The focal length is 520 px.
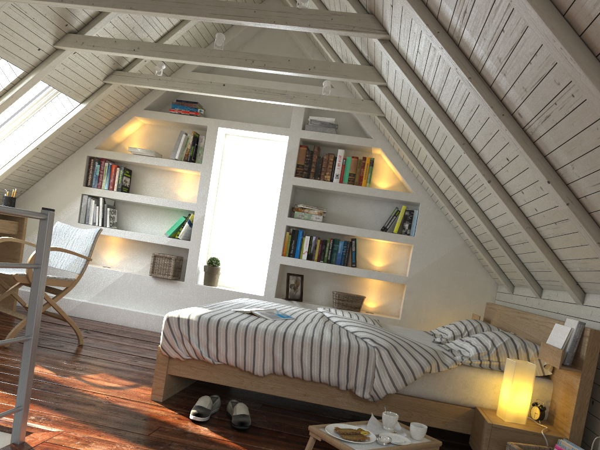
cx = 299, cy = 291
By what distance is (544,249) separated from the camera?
7.73ft

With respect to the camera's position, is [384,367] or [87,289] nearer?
[384,367]

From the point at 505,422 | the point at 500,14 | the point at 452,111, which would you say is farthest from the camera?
the point at 452,111

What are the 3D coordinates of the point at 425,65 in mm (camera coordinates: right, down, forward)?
(544, -979, 2231)

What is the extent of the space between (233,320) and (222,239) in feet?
7.40

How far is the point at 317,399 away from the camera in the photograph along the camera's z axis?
241cm

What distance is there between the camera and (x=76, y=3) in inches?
102

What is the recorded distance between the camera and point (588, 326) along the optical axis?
7.37 feet

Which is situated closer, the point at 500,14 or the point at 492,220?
the point at 500,14

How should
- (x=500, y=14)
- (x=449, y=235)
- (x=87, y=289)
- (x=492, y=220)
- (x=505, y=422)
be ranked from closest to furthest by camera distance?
1. (x=500, y=14)
2. (x=505, y=422)
3. (x=492, y=220)
4. (x=449, y=235)
5. (x=87, y=289)

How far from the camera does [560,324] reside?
2294mm

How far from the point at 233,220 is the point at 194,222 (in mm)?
438

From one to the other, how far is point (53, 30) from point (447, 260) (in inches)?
123

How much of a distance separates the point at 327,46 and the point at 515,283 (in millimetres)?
2101

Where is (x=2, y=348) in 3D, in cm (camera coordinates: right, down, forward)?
(-174, 33, 302)

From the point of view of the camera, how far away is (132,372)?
2946 millimetres

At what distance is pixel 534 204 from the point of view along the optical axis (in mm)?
2164

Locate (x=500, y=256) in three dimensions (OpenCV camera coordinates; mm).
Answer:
(1291, -225, 3314)

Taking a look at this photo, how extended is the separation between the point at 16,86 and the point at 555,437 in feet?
12.1

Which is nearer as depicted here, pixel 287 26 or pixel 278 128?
pixel 287 26

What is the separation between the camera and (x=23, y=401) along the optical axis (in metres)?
1.78

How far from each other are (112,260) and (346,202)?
217cm

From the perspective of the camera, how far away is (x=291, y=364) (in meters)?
2.36
